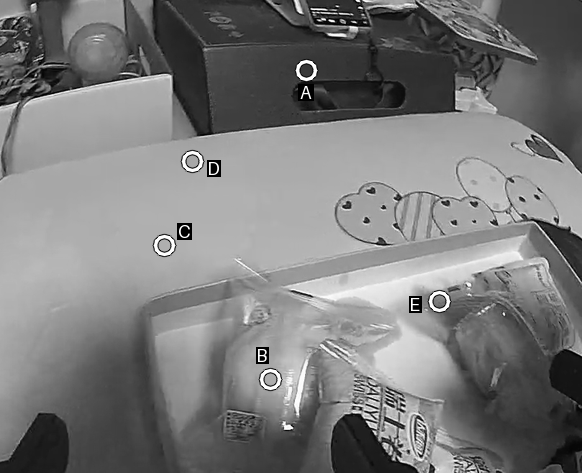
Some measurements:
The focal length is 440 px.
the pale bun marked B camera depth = 17.6 centimeters
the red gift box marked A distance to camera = 44.6 centimeters
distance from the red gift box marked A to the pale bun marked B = 35.9 centimeters
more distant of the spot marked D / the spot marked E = the spot marked D
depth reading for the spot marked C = 27.4 centimeters
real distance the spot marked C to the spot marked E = 17.6 centimeters
